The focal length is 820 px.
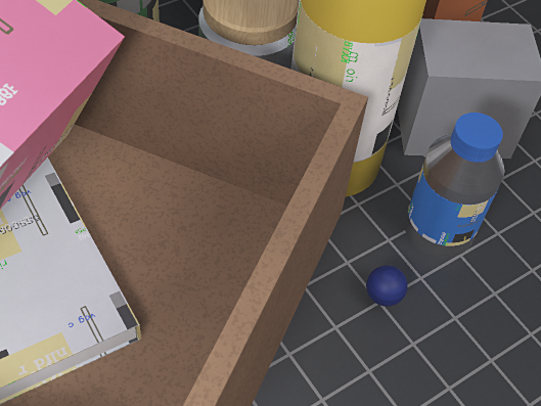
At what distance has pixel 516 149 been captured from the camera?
64.1 centimetres

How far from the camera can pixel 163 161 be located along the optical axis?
60.6cm

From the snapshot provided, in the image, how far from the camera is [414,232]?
1.876 ft

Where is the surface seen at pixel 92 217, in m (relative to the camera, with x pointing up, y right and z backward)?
(-0.010, -0.123, -0.572)

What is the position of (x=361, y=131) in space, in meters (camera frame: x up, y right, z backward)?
(0.048, 0.060, -0.543)

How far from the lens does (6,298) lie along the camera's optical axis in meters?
0.51

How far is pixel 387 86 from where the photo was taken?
516mm

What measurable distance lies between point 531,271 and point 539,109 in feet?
0.53

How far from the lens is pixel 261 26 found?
53.9cm

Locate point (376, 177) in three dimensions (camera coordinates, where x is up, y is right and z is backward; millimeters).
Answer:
(19, 80, -614)

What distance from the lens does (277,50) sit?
55.4 centimetres

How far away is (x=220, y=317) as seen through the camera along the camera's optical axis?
53.1 centimetres

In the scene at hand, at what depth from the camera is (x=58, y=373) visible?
19.70 inches
